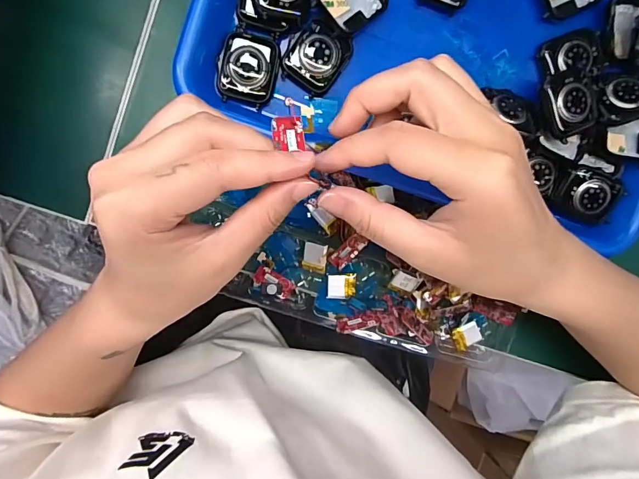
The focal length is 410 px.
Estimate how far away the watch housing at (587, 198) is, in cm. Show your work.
Edge pixels: (561, 182), (613, 208)
Actual span: about 4.1 cm
Span in pixels = sqrt((613 - 561)^2 + (208 - 182)^2) = 58 px
Depth = focal length * actual span / span in pixels = 410 * 4.1 / 58 = 29.0 cm
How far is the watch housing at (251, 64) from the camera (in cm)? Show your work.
Edge pixels: (248, 33), (248, 103)
Actual span: about 4.5 cm
Span in pixels = 103 - 33 = 70 px
Depth = focal length * actual span / span in pixels = 410 * 4.5 / 70 = 26.4 cm
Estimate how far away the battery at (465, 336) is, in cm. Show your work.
Edge pixels: (453, 342), (480, 330)
Actual span: about 2.3 cm
Span in pixels = sqrt((480 - 453)^2 + (342 - 330)^2) = 30 px
Depth = focal length * actual span / span in pixels = 410 * 2.3 / 30 = 31.4 cm
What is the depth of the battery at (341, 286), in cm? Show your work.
Edge pixels: (327, 286), (355, 286)
Actual span: about 2.1 cm
Span in pixels = 355 - 327 = 28 px
Depth = focal length * actual span / span in pixels = 410 * 2.1 / 28 = 30.8 cm
